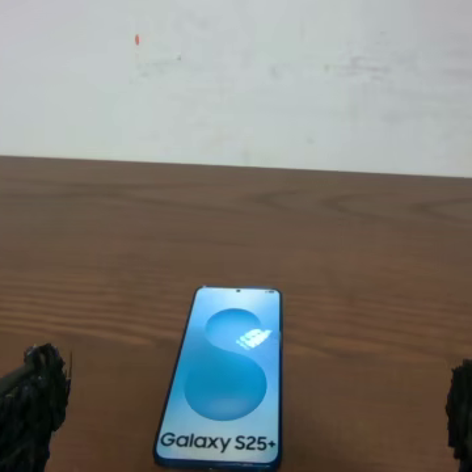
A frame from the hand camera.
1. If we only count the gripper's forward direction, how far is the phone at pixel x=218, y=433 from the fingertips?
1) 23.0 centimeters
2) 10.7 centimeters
2
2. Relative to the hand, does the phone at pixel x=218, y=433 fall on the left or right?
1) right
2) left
2
